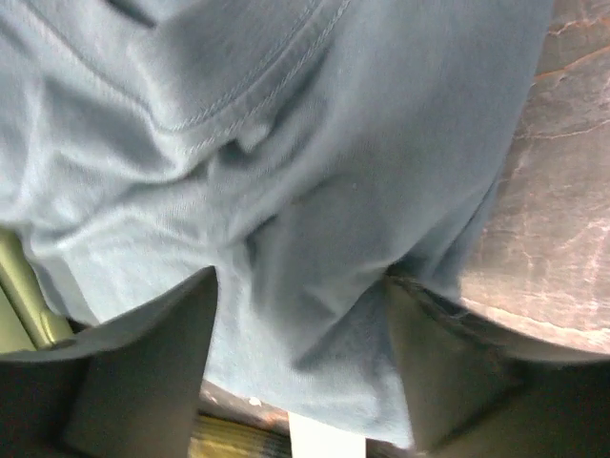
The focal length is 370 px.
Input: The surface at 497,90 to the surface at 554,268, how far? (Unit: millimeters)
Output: 73 millimeters
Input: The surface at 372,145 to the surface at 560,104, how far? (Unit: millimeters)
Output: 58 millimeters
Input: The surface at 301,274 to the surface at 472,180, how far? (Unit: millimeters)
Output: 63 millimeters
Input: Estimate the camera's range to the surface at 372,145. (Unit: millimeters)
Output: 104 millimeters
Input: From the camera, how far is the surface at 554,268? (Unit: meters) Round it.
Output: 0.13 meters
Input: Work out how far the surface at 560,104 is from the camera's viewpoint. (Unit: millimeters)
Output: 108 millimeters
